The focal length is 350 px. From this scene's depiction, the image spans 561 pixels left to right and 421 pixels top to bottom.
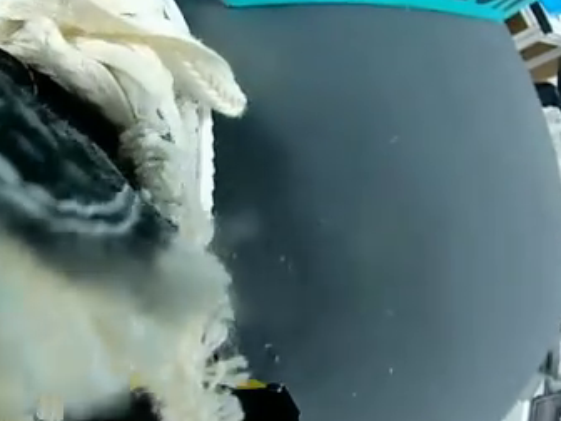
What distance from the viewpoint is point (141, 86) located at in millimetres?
90

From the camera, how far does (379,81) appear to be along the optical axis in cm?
20.2

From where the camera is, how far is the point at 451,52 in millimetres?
256

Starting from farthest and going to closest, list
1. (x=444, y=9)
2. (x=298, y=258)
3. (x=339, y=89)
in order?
(x=444, y=9) → (x=339, y=89) → (x=298, y=258)

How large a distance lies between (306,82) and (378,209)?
0.075 metres

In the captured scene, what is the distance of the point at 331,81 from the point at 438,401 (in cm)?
21.1

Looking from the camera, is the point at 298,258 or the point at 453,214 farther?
the point at 453,214

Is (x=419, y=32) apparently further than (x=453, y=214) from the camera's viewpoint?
Yes

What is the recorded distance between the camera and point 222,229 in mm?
145

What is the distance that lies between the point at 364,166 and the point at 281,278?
2.98 inches

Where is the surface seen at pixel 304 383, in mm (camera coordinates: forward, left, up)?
(153, -15, -80)

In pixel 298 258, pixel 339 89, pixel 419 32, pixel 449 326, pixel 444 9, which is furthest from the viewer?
pixel 444 9

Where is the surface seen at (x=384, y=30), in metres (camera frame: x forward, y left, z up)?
(0.216, -0.079, 0.122)

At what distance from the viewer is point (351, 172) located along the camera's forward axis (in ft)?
0.589

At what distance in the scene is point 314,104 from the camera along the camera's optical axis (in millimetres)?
176

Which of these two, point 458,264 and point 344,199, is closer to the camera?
point 344,199

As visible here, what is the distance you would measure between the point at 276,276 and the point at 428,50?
0.210m

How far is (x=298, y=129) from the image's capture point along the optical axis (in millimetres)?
169

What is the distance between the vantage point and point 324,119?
0.177 metres

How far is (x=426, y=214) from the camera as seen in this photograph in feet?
0.667

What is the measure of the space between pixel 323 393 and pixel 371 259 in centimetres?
7.1

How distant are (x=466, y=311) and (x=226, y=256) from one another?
0.588ft

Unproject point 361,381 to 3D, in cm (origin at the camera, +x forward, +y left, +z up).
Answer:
(16.8, -4.7, -8.7)
